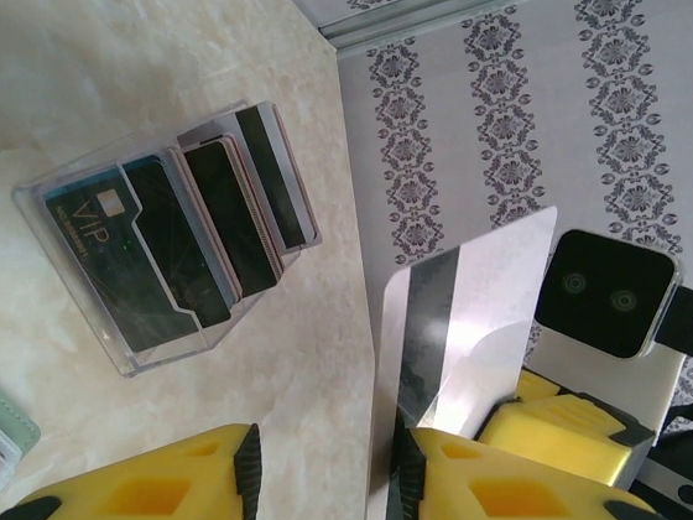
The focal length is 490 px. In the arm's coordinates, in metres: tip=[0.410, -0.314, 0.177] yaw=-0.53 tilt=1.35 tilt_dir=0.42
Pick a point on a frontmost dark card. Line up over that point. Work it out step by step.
Frontmost dark card: pixel (94, 211)
Going straight down, the gripper lands at: (331, 449)
Gap right in the image ≈ 0.037 m, ignoring height (the point only appears left of the landing spot because of the viewpoint)
Gap up in the image ≈ 0.109 m
Image right, in the arm's axes = (cos(yaw), sin(yaw)) = (cos(-0.53), sin(-0.53)) = (0.863, -0.506)
Image up, in the arm's axes = (-sin(yaw), cos(yaw)) = (0.506, 0.863)
Move = gap right × image right + gap up × image up = 0.037 × (0.863, -0.506) + 0.109 × (0.506, 0.863) = (0.087, 0.075) m
New position = tip + move = (0.410, -0.314) + (0.087, 0.075) = (0.497, -0.239) m
Length of the move = √(0.087² + 0.075²) = 0.115 m
Lined up before the move (within 0.02 m)? 0.115 ≥ 0.02, so no
